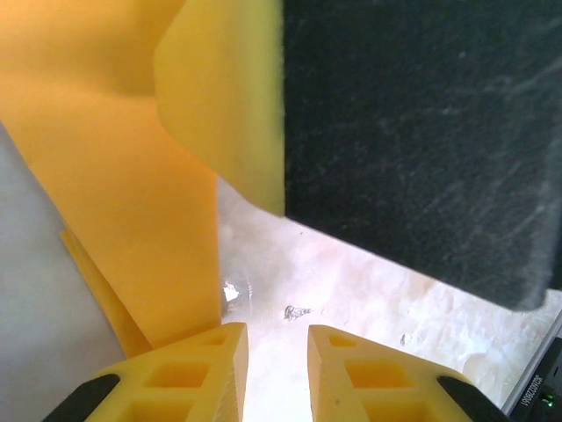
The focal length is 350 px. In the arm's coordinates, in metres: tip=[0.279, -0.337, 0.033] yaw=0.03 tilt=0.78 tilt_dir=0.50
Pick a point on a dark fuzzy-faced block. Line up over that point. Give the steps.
Dark fuzzy-faced block: at (413, 132)
Going straight down, the gripper lands at: (240, 319)
Gap right in the picture: about -0.026 m, after correcting for the viewing angle (in raw pixels, the point is right of the landing spot)
Gap up in the picture: about 0.050 m
Picture right, in the arm's axes = (cos(yaw), sin(yaw)) = (cos(0.03), sin(0.03)) = (1.000, 0.030)
Picture up, in the arm's axes = (-sin(yaw), cos(yaw)) = (-0.030, 1.000)
Move = gap right * picture right + gap up * picture up = -0.026 * (1.000, 0.030) + 0.050 * (-0.030, 1.000) = (-0.028, 0.049) m
Target = tip + move = (0.279, -0.337) + (-0.028, 0.049) = (0.251, -0.288) m
Length of the move = sqrt((-0.028)^2 + 0.049^2) = 0.056 m
Lined up already (within 0.02 m)? 0.056 >= 0.02, so no
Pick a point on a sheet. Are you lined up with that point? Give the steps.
Sheet: at (114, 177)
Going straight down, the gripper lands at: (240, 319)
Gap right in the picture: about -0.034 m
Gap up in the picture: about 0.045 m
Picture right, in the arm's axes = (cos(yaw), sin(yaw)) = (cos(0.03), sin(0.03)) = (1.000, 0.030)
Picture up, in the arm's axes = (-sin(yaw), cos(yaw)) = (-0.030, 1.000)
Move = gap right * picture right + gap up * picture up = -0.034 * (1.000, 0.030) + 0.045 * (-0.030, 1.000) = (-0.035, 0.044) m
Target = tip + move = (0.279, -0.337) + (-0.035, 0.044) = (0.244, -0.293) m
Length of the move = sqrt((-0.035)^2 + 0.044^2) = 0.056 m
Lined up (within 0.02 m)? 0.056 >= 0.02, so no
